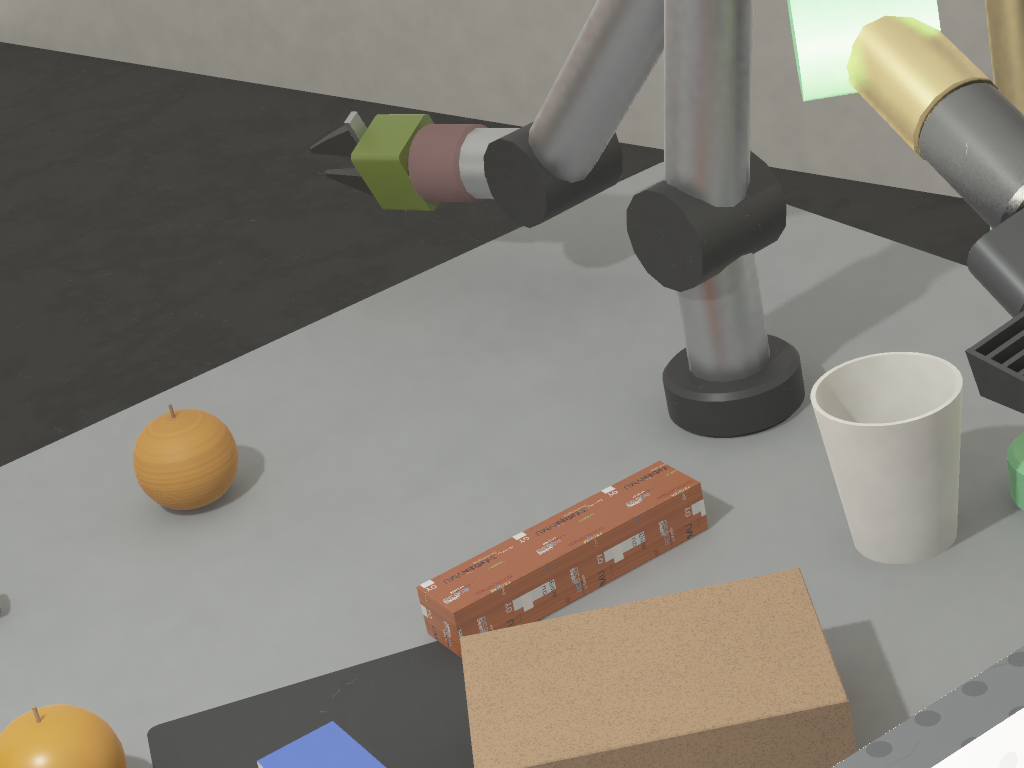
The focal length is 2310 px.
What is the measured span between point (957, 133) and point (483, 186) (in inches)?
34.76

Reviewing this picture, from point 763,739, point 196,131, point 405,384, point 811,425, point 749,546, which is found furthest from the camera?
point 196,131

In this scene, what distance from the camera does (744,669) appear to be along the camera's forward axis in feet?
4.013

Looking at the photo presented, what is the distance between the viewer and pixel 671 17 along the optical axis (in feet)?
4.722

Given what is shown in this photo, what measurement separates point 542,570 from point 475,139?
19.30 inches

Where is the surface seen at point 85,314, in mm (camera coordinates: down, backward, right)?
(-122, -4050, -748)

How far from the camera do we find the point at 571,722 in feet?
3.972

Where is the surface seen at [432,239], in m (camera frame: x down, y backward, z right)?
(-0.254, -4.052, -0.140)

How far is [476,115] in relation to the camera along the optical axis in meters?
4.530

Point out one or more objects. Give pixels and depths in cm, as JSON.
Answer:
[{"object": "cup", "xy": [898, 458], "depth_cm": 135.3}]

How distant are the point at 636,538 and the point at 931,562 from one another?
182 mm

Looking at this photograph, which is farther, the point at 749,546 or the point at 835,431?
the point at 749,546

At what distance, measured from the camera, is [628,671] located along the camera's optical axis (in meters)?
1.241

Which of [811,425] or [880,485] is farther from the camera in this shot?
[811,425]

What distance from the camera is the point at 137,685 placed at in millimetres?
1441

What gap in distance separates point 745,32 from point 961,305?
1.120 ft

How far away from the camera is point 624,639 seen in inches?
49.96

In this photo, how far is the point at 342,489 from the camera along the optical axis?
1.613m
